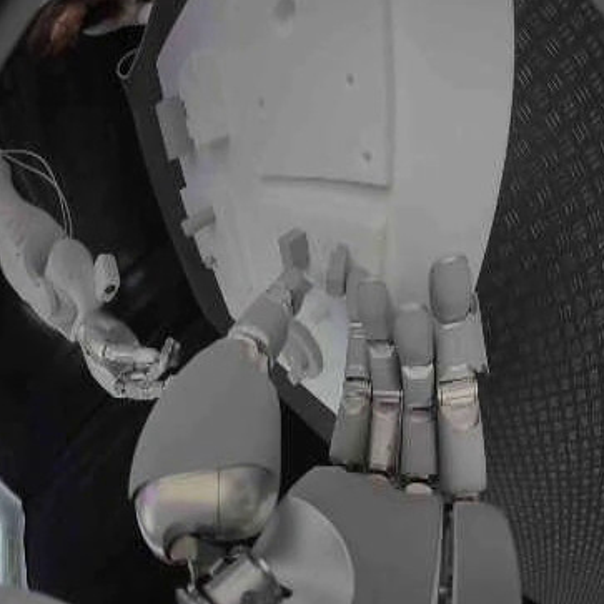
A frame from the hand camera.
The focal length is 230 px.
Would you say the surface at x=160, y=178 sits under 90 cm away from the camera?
Yes

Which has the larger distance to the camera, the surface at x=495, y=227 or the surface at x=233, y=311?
The surface at x=233, y=311

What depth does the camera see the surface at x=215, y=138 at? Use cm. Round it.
Roughly 17 cm

